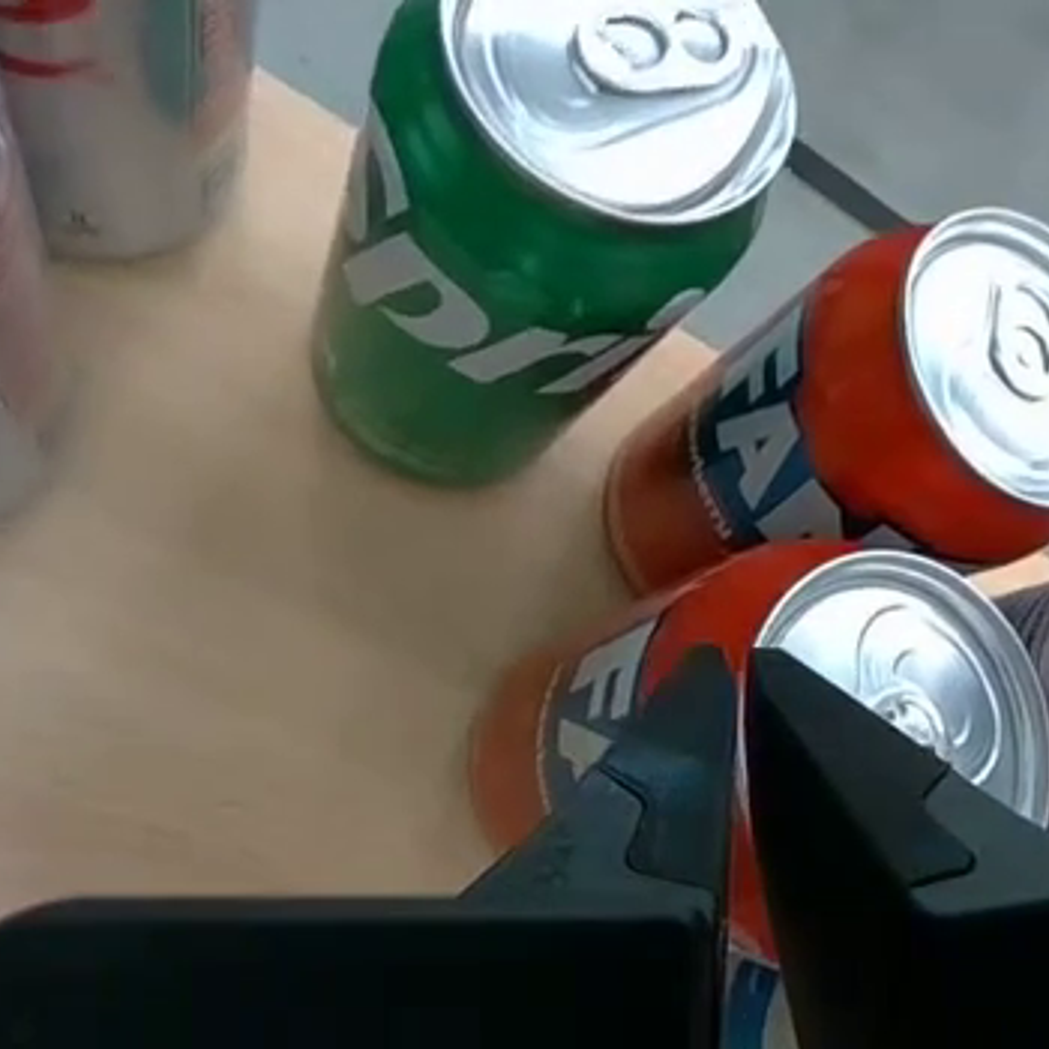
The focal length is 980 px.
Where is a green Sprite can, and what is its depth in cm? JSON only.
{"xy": [573, 139], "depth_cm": 13.5}
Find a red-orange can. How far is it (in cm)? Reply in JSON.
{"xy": [915, 421], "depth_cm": 15.4}
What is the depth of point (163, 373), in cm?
21.9
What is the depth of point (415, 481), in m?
0.24
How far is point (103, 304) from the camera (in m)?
0.22
